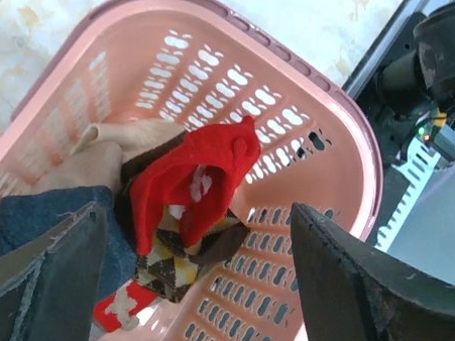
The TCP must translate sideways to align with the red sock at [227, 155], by 1.7 cm right.
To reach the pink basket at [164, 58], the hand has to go left.
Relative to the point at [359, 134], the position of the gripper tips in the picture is lower.
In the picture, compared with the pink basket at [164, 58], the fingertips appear lower.
